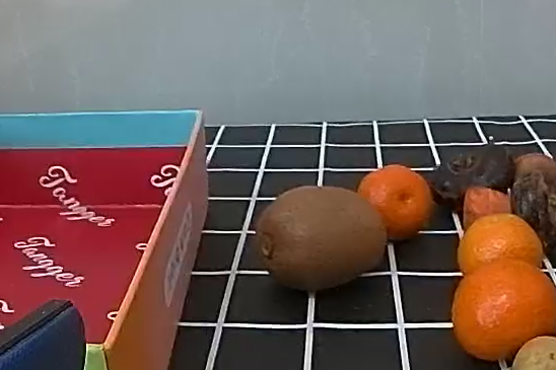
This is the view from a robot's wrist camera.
Operator: Would a block dropped immediately to the image-right of the kiwi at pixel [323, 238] crowd the space between the kiwi and the small tan round fruit at pixel [548, 366]?
Robot: yes
Operator: Where, right or left, would the small tan round fruit at pixel [548, 366] be in a left-right mirrored copy of the picture?
Robot: left
